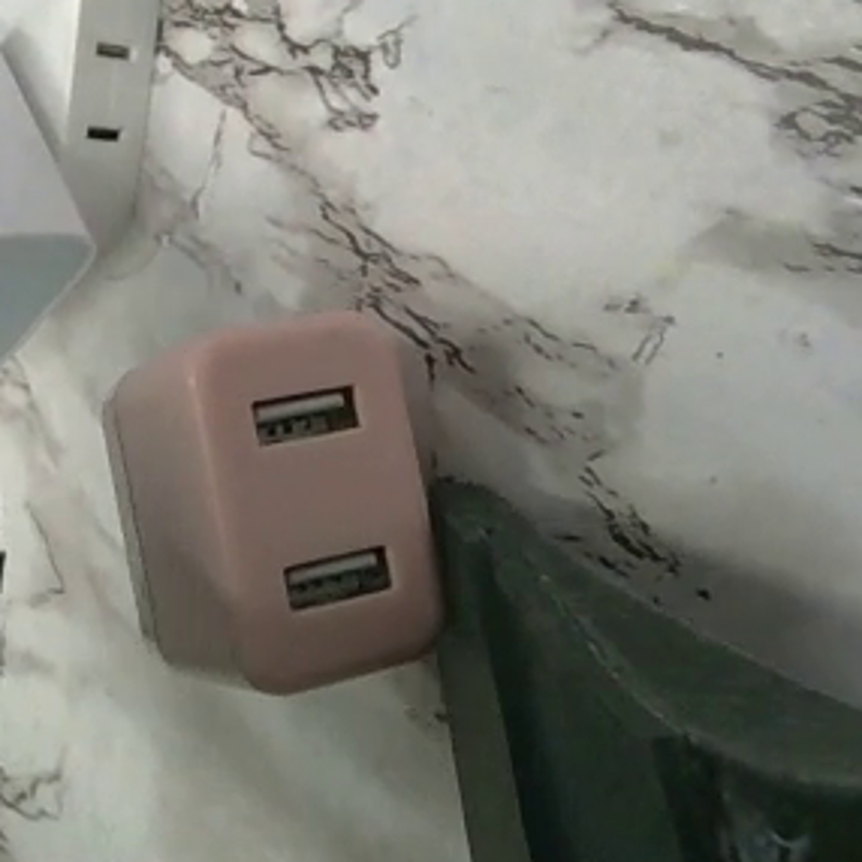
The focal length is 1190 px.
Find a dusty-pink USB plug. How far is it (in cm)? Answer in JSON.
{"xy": [278, 504], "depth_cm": 12.9}
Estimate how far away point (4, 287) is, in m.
0.170
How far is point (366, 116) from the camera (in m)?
0.160
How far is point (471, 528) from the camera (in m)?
0.126
